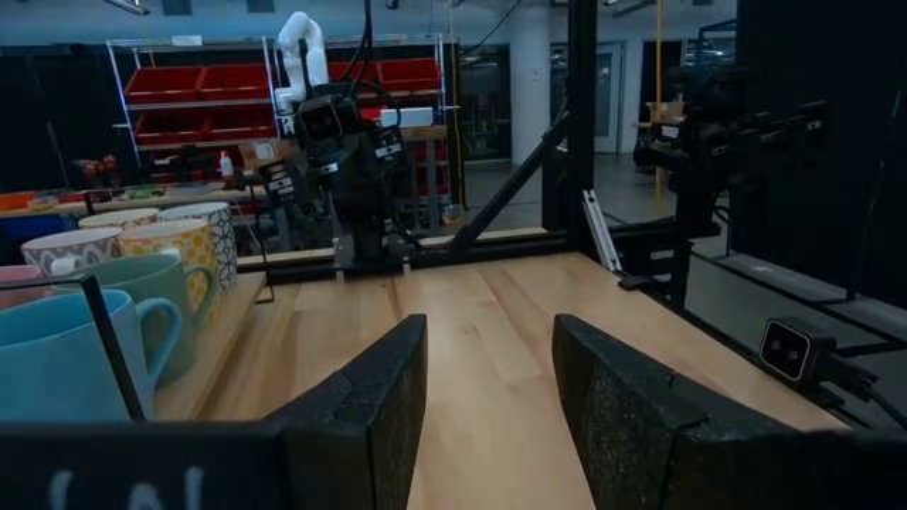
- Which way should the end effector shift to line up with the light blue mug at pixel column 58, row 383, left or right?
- Left
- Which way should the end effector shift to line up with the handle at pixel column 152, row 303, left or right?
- Left
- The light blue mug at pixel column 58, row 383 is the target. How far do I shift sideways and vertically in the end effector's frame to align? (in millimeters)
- Left by 244mm, down by 103mm
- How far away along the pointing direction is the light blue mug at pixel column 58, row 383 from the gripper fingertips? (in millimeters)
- 128mm
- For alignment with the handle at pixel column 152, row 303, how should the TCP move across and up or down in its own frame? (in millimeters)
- Left by 237mm, down by 90mm
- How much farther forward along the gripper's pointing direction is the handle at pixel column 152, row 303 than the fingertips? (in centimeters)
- 20.9cm
